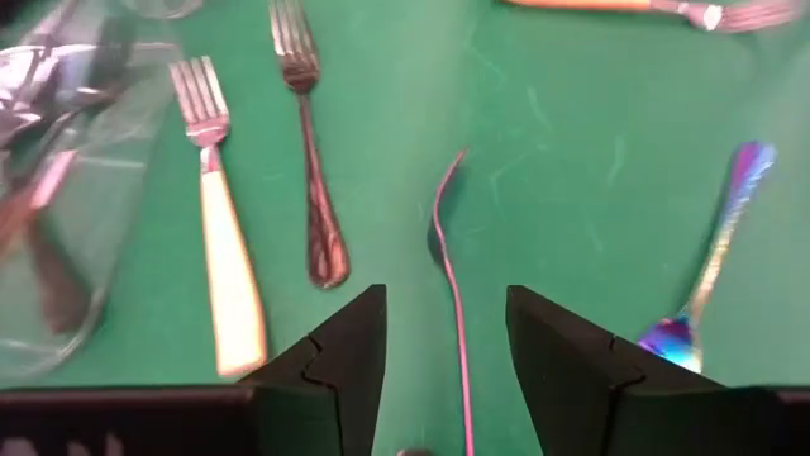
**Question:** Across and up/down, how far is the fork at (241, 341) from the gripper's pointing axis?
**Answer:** left by 3.2 inches / down by 1.8 inches

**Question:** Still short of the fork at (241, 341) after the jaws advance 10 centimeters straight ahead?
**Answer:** no

